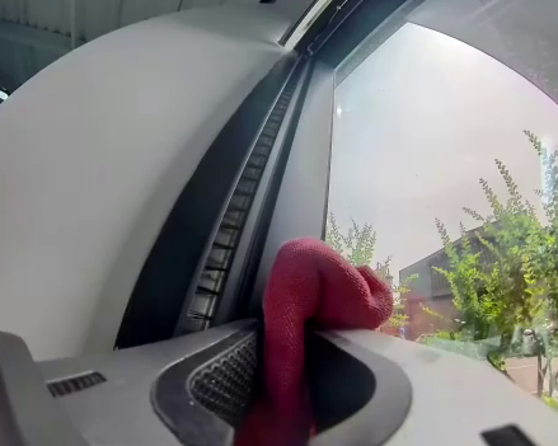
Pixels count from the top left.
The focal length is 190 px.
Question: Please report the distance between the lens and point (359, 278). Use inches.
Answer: The camera is 3.6 inches from point (359, 278).

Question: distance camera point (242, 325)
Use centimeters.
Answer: That's 8.9 centimeters.

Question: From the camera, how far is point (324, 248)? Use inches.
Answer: The depth is 3.8 inches.

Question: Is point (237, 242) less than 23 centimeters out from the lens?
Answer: Yes.

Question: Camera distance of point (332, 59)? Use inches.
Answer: It's about 14.6 inches away.

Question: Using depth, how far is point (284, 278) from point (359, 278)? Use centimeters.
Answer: The distance is about 3.9 centimeters.

